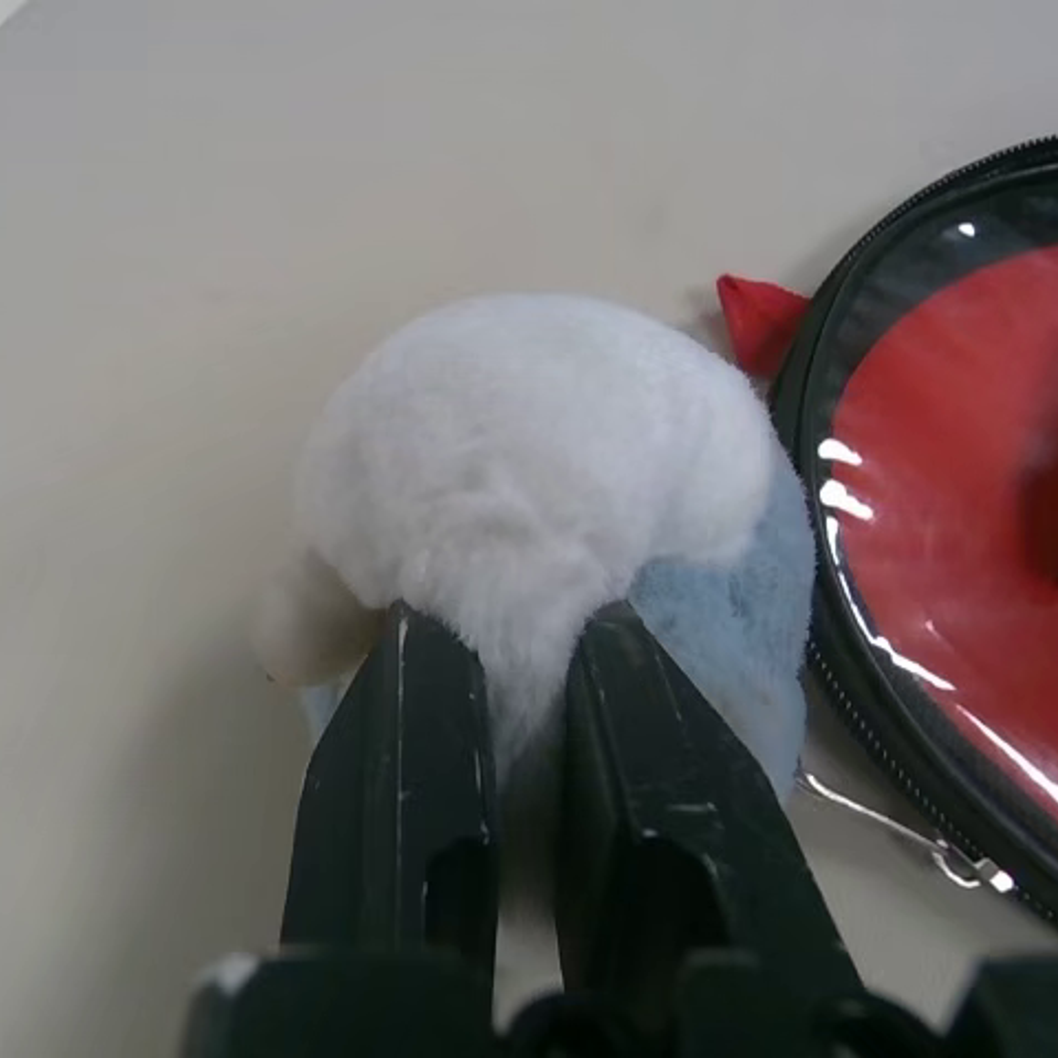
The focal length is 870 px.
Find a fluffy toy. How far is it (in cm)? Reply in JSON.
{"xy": [560, 497], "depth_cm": 8.5}
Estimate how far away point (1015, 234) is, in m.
0.205
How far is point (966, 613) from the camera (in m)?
0.168
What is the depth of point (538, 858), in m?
0.077
